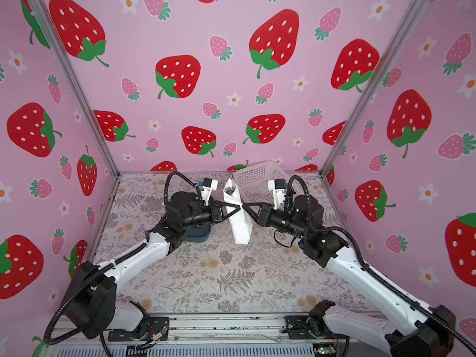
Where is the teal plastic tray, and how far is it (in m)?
(199, 234), 0.914 m
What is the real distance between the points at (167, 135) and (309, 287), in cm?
92.7
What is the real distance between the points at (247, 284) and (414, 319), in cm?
51.9
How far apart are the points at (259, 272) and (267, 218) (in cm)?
36.9
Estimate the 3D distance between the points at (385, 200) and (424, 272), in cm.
27.0
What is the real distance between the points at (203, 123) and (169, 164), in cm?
33.5
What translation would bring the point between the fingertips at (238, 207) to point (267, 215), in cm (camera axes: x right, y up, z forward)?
6.7, -1.6, -8.8
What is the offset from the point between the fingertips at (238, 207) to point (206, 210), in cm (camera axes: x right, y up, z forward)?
-10.4, -0.4, -4.2
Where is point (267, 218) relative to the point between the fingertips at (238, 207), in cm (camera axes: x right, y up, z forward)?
6.7, -2.5, -8.7
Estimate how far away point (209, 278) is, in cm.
87.0
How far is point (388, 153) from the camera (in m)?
0.838
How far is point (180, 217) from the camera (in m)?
0.610
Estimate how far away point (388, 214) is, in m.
0.841
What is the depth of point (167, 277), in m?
0.875
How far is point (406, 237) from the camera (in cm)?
75.3
